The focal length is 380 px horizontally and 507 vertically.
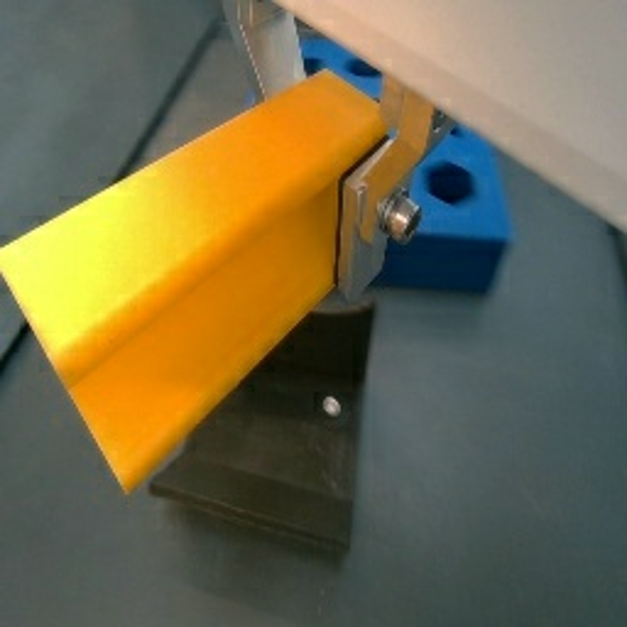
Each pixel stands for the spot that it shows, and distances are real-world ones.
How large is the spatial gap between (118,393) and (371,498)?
192mm

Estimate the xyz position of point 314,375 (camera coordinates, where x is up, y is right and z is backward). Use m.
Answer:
(-0.035, 0.006, -0.287)

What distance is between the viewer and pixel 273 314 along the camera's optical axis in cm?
13.3

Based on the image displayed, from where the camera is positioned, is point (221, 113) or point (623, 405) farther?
point (221, 113)

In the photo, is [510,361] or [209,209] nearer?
[209,209]

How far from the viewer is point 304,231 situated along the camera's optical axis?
134 millimetres

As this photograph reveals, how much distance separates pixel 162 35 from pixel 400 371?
0.442m

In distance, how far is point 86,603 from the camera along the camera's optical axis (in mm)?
229

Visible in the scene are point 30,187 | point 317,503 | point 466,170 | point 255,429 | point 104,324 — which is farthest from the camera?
point 30,187

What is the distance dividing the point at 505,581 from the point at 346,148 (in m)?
0.220

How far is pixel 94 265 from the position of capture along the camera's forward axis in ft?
0.304

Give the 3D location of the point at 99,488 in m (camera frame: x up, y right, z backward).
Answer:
(-0.090, -0.142, -0.260)

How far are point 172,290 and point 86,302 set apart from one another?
0.019 meters

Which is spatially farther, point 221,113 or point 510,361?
point 221,113

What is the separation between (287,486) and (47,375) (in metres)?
0.207

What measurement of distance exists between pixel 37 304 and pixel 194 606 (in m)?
0.194

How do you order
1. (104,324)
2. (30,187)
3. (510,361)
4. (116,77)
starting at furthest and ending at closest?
(116,77), (30,187), (510,361), (104,324)

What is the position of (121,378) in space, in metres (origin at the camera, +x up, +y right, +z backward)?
(-0.013, -0.050, -0.103)

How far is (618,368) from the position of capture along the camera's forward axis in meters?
0.288

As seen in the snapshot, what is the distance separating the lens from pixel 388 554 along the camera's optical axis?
236 mm

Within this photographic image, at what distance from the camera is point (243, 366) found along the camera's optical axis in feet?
0.419

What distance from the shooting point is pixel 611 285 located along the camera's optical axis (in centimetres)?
32.4

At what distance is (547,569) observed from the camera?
0.229 m
